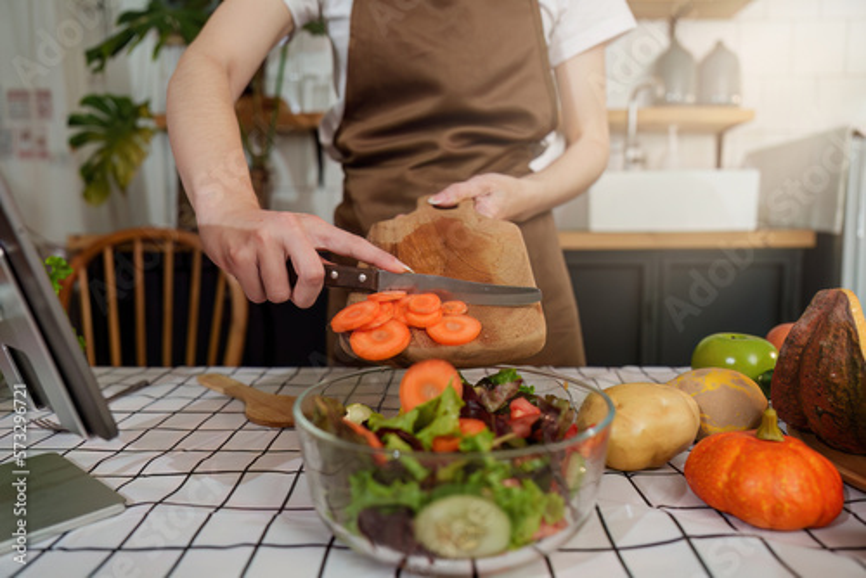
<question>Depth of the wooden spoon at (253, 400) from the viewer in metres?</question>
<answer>Around 0.762 metres.</answer>
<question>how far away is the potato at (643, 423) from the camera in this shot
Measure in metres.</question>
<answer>Maybe 0.615 metres.</answer>
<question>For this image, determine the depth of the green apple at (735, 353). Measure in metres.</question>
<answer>Looks like 0.767 metres.</answer>
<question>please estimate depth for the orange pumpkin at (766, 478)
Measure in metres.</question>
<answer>Looks like 0.544 metres.</answer>
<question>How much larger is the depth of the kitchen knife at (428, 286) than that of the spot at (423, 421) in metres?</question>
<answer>About 0.213 metres further away.</answer>
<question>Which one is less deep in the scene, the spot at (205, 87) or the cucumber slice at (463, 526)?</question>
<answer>The cucumber slice at (463, 526) sits closer.</answer>
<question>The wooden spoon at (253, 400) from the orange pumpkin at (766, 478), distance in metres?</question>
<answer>That's roughly 0.449 metres.</answer>
